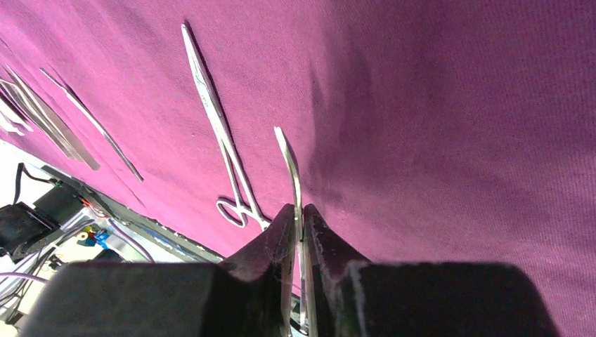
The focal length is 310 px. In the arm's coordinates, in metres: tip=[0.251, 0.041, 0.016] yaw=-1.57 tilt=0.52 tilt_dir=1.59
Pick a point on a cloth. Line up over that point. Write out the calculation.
Cloth: pixel (427, 96)
Where the gripper would land: (311, 191)
Gap right in the image ≈ 0.037 m
Gap up in the image ≈ 0.073 m
Image right, in the arm's axes = (cos(yaw), sin(yaw)) = (cos(-1.57), sin(-1.57)) = (0.001, -1.000)
Image up, in the arm's axes = (-sin(yaw), cos(yaw)) = (1.000, 0.001)
Move = gap right * image right + gap up * image up = 0.037 * (0.001, -1.000) + 0.073 * (1.000, 0.001) = (0.073, -0.037) m
New position = tip + move = (0.251, 0.041) + (0.073, -0.037) = (0.324, 0.004) m
Length of the move = sqrt(0.073^2 + (-0.037)^2) = 0.082 m
Lined up before the move (within 0.02 m)? 0.082 >= 0.02, so no
